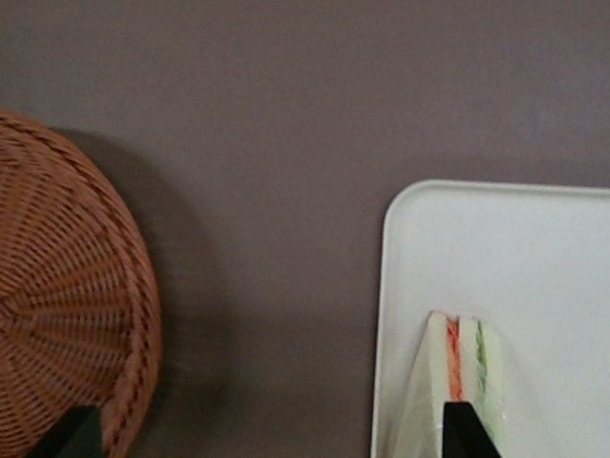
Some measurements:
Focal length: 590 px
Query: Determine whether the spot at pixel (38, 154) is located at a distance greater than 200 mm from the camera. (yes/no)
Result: Yes.
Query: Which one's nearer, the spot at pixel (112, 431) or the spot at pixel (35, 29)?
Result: The spot at pixel (112, 431).
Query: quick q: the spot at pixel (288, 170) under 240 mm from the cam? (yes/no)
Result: No.
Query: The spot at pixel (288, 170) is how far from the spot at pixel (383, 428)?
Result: 191 mm.
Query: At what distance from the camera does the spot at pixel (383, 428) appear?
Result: 406 mm.
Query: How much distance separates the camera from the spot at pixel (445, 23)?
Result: 392 mm.
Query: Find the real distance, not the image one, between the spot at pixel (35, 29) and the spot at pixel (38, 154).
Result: 111 mm.
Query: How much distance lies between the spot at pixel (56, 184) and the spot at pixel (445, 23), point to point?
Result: 293 mm.
